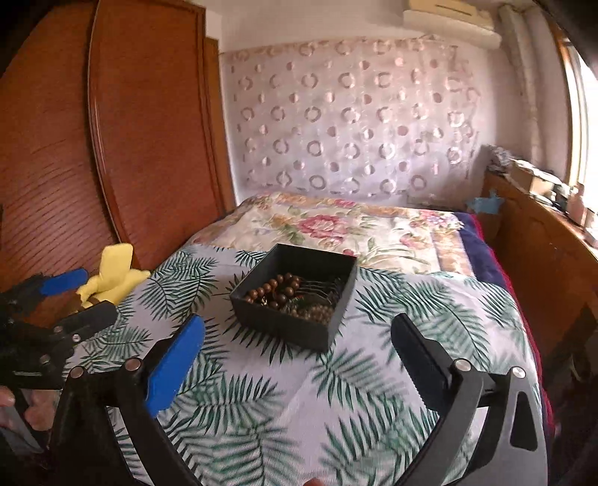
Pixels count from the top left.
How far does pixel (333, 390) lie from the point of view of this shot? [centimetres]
21 cm
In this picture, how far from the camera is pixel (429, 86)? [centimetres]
128 cm
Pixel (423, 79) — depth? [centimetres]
126 cm
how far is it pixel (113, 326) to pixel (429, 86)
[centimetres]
224 cm
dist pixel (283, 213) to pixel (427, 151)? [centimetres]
136 cm
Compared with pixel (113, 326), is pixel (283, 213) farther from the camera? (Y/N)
Y
